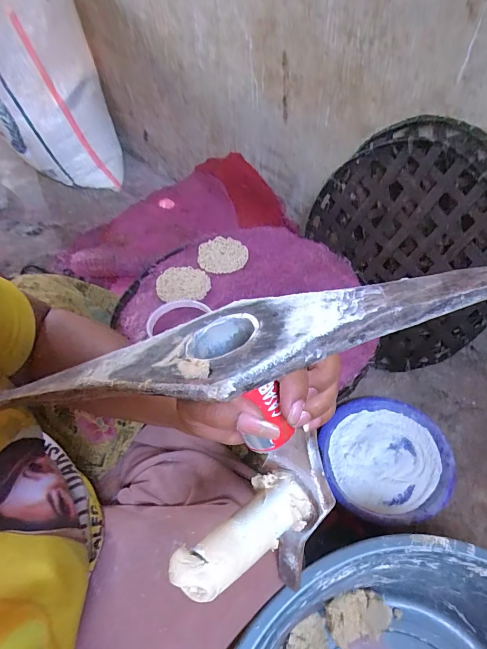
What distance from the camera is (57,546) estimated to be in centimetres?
25.8

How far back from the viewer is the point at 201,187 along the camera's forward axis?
1.105 m

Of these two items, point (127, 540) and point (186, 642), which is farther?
point (127, 540)

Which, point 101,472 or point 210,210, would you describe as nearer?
point 101,472

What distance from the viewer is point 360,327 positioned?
0.511 feet

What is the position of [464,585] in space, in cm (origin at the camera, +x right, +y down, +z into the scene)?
(25.3, 29.9, 33.9)

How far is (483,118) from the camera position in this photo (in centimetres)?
53.7

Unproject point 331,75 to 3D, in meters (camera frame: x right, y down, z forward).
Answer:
(0.155, -0.391, 0.694)

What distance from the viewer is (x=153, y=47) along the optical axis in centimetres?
96.5

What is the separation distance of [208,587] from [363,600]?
1.088 feet

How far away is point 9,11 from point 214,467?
1079 mm

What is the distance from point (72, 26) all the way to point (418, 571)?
4.257 ft

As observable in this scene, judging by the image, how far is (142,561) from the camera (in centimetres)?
33.9

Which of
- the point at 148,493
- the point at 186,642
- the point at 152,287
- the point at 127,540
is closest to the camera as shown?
the point at 186,642

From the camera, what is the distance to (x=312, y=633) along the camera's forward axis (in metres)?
0.377

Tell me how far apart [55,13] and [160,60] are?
249 mm

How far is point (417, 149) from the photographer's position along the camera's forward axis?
1.934 feet

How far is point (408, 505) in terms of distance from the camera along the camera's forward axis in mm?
498

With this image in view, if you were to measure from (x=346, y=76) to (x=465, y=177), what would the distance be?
0.877 ft

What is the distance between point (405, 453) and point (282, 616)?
35.9cm

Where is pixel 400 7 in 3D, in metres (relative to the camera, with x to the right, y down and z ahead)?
(0.214, -0.398, 0.559)

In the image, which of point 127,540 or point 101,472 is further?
point 101,472

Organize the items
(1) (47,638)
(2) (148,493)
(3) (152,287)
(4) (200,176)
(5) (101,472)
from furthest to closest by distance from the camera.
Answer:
(4) (200,176), (3) (152,287), (5) (101,472), (2) (148,493), (1) (47,638)
